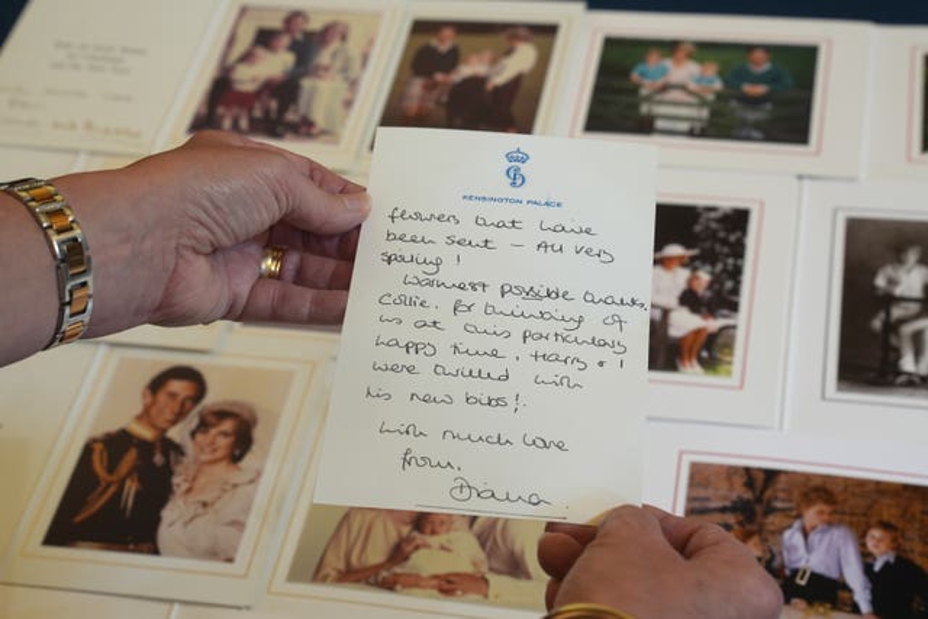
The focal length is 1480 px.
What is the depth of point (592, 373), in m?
0.631
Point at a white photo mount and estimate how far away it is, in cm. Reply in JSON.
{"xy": [741, 32], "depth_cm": 86.2}
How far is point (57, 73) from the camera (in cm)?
90.3
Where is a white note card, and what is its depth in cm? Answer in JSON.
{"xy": [495, 328], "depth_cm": 64.0}
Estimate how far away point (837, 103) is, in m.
0.812
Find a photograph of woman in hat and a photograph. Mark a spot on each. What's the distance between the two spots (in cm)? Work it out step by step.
Photograph of woman in hat: pixel (696, 287), depth ≈ 76.5 cm
Photograph: pixel (424, 554), depth ≈ 70.9 cm
Gap across the image ≈ 19.0 cm
Depth gap = 76.5 - 70.9 = 5.6 cm
Straight-line distance = sqrt(gap across the image^2 + depth gap^2) = sqrt(19.0^2 + 5.6^2) = 19.8 cm
